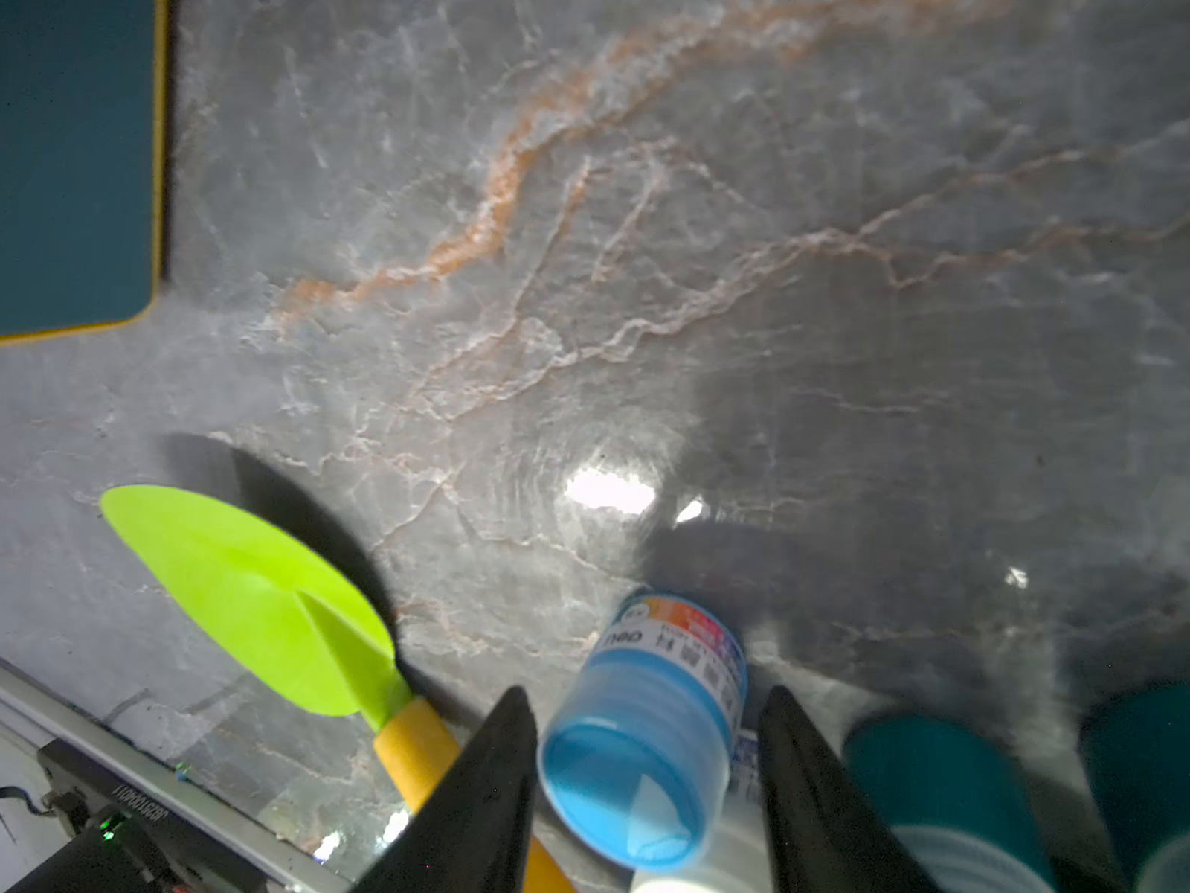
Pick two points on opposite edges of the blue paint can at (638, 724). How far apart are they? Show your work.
True size ≈ 3.3 cm
Opposite edges: (571, 687), (732, 775)
Size in pixels = √((732 − 571)² + (775 − 687)²) = 183 px
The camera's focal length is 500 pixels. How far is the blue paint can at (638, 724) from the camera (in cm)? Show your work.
Depth = focal length × true size ÷ size in pixels = 500 × 3.3 ÷ 183 = 9.0 cm
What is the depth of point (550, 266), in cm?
9.7
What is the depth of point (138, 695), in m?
0.25
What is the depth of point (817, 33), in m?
0.07
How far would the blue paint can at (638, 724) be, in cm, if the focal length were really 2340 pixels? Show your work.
Depth = focal length × true size ÷ size in pixels = 2340 × 3.3 ÷ 183 = 42.2 cm
